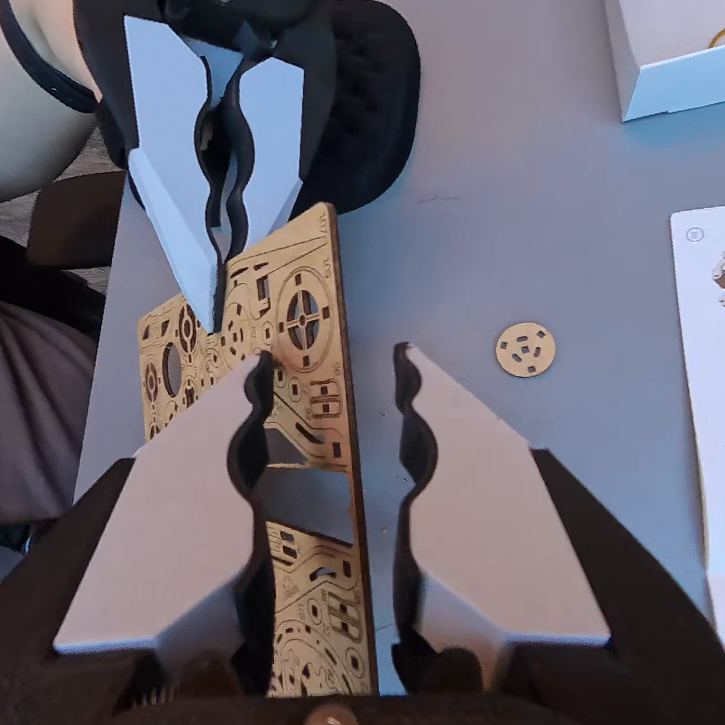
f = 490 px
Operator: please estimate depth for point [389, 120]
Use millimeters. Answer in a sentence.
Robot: Point [389, 120] lies at roughly 263 mm from the camera.
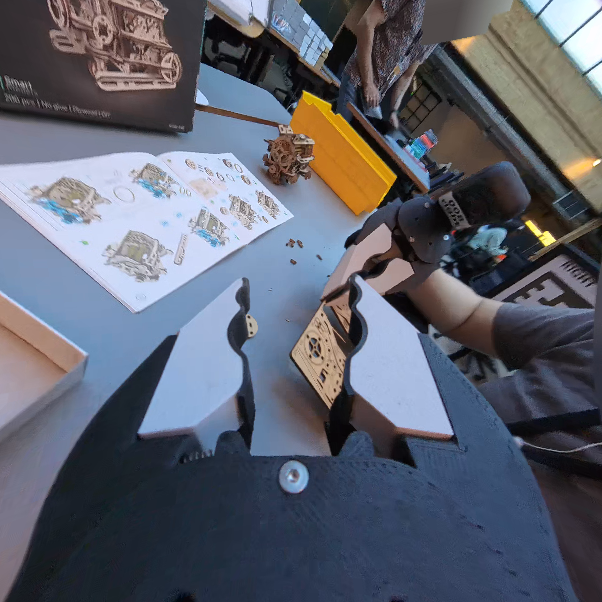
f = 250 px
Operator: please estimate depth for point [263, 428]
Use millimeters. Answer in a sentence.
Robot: Point [263, 428] lies at roughly 193 mm from the camera.
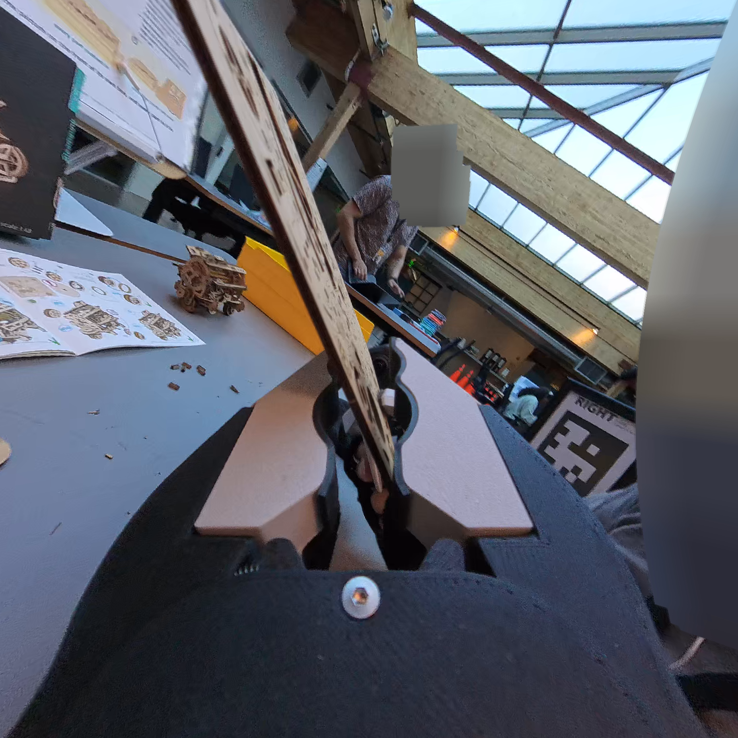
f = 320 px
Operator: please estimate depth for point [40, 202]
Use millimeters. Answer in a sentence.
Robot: Point [40, 202] lies at roughly 325 mm from the camera.
